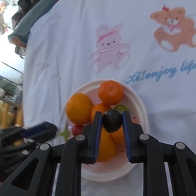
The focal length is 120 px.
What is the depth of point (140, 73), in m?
0.218
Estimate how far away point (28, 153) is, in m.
0.107
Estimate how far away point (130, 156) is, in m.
0.065
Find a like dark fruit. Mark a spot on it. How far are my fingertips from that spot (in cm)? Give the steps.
Where the fingertips would meet: at (112, 117), depth ~ 12.9 cm
Like dark fruit: at (112, 121), depth ~ 11.3 cm
Forward = object depth - fingertip depth = 11.3 - 12.9 = -1.6 cm
Right of the fingertips ~ -0.1 cm
Down from the fingertips ~ -0.1 cm
Total distance = sqrt(forward**2 + right**2 + down**2) = sqrt((-1.6)**2 + (-0.1)**2 + (-0.1)**2) = 1.6 cm
